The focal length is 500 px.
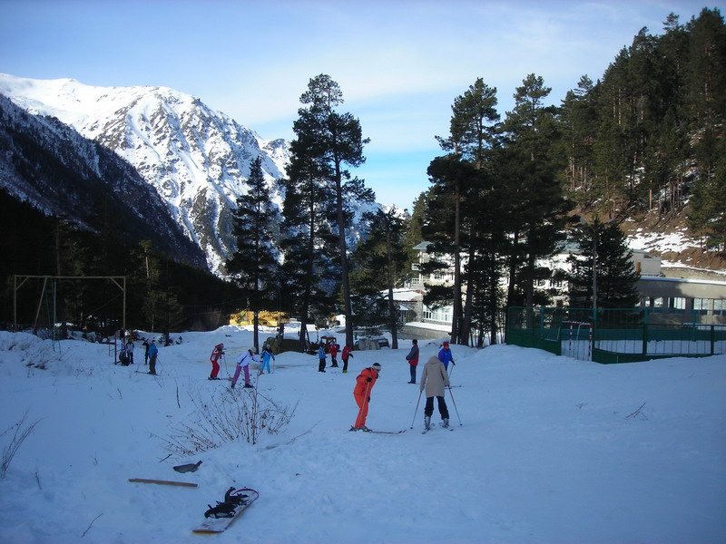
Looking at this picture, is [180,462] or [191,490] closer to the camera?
[191,490]

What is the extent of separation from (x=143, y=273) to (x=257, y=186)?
17670mm

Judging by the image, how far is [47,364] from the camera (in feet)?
61.2

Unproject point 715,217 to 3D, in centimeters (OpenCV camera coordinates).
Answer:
(3271, -509, 4666)

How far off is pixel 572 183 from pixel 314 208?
5516cm

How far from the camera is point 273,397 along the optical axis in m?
15.4

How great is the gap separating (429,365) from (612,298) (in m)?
30.0

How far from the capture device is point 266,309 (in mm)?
40219

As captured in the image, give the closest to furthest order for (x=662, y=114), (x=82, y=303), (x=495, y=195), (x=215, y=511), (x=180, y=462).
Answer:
(x=215, y=511) < (x=180, y=462) < (x=495, y=195) < (x=82, y=303) < (x=662, y=114)

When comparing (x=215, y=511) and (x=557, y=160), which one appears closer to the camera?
(x=215, y=511)

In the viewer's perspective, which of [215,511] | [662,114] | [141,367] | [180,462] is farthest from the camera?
[662,114]

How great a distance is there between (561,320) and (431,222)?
13069 mm

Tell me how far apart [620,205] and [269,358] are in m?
59.2

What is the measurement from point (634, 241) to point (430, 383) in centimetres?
6054

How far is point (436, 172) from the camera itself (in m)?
30.8

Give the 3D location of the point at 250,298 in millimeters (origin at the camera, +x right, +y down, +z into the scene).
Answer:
(-8566, 2030, 38125)

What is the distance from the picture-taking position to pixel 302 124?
98.4 feet

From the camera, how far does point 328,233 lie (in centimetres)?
3331

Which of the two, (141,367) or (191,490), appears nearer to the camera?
(191,490)

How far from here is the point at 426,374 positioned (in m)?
10.8

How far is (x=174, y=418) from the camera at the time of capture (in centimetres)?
1238

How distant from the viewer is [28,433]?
9.62m

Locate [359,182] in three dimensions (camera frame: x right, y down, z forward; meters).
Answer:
(-0.20, -5.51, 30.98)
